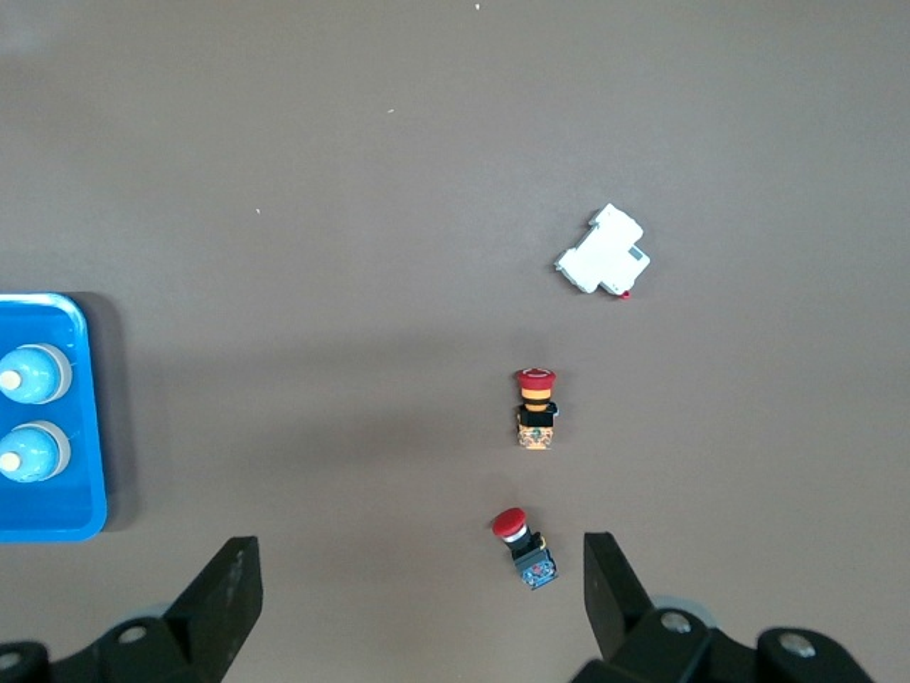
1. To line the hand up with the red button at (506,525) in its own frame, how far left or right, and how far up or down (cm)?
Right by 6.5 cm, then down by 17.4 cm.
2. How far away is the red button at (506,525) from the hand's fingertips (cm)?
42.7 cm.
